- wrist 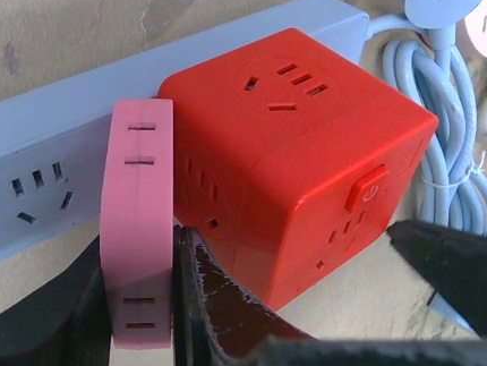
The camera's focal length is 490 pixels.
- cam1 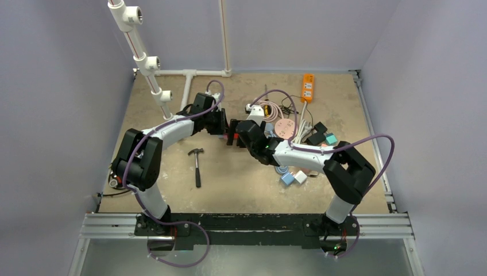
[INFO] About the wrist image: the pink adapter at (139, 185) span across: 16 mm
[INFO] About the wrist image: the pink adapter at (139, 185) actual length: 64 mm
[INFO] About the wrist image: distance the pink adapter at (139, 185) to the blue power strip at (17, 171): 42 mm
